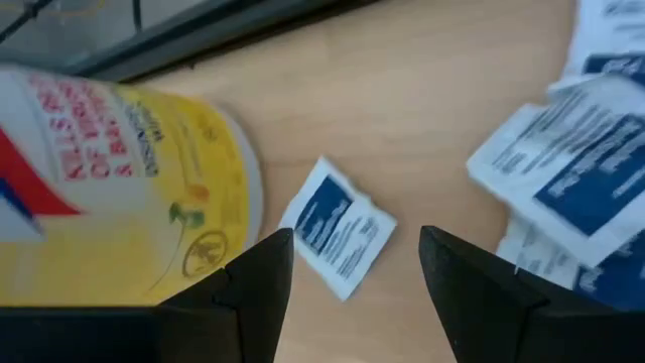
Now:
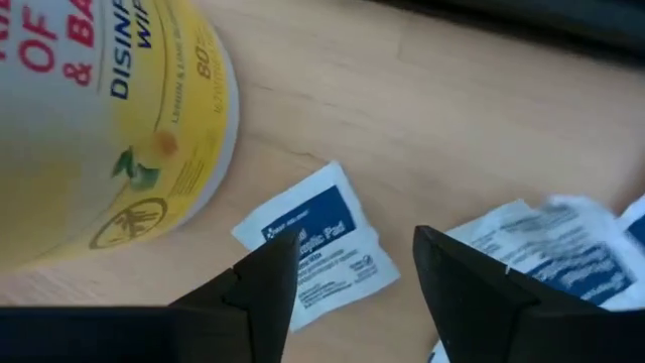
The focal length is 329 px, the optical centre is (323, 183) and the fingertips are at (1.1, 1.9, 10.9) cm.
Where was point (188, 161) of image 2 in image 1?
[224, 198]
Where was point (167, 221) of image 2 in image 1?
[233, 246]
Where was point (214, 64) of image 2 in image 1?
[218, 129]
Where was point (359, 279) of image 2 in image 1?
[370, 239]
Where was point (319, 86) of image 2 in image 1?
[295, 106]
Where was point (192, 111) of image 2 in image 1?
[211, 165]
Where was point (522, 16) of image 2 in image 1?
out of view
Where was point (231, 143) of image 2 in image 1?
[256, 176]
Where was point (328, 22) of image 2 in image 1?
[281, 60]
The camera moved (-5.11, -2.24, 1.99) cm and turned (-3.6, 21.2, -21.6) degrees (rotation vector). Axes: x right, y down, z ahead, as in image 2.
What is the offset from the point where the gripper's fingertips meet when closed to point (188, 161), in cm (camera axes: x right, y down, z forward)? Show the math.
In image 1: (224, 198)
Lens distortion: small
With the camera's turn undone = (224, 198) rotated by (3.6, -21.2, 21.6) degrees = (75, 107)
Shift in x = 75 - 188 = -113 px
Pixels from centre = 75 - 323 = -248 px
Depth = (focal length × move right - pixels from centre × move ahead) / shift = (329 × (-5.11) - (-248) × 1.99) / (-113) = (-1681.19 - (-493.52)) / (-113) = -1187.67 / (-113) = 10.5 cm
Right of the camera = (x - centre x) × depth / focal length = (188 - 323) × 10.5 / 329 = -4.3 cm
Down from the camera = (y - centre y) × depth / focal length = (161 - 183) × 10.5 / 329 = -0.7 cm
Offset = (right, down, depth) - fingertips = (-4.3, -0.7, 10.5) - (1.1, 1.9, 10.9) = (-5.4, -2.6, -0.4) cm
Between the fingers? no
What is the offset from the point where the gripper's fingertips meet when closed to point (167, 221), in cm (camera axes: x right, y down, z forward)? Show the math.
In image 1: (233, 246)
Lens distortion: small
With the camera's turn undone = (233, 246) rotated by (3.6, -21.2, 21.6) degrees = (66, 165)
Shift in x = 66 - 167 = -101 px
Pixels from centre = 66 - 323 = -257 px
Depth = (focal length × move right - pixels from centre × move ahead) / shift = (329 × (-5.11) - (-257) × 1.99) / (-101) = (-1681.19 - (-511.43)) / (-101) = -1169.76 / (-101) = 11.6 cm
Right of the camera = (x - centre x) × depth / focal length = (167 - 323) × 11.6 / 329 = -5.5 cm
Down from the camera = (y - centre y) × depth / focal length = (221 - 183) × 11.6 / 329 = 1.3 cm
Offset = (right, down, depth) - fingertips = (-5.5, 1.3, 11.6) - (1.1, 1.9, 10.9) = (-6.6, -0.6, 0.7) cm
Between the fingers? no
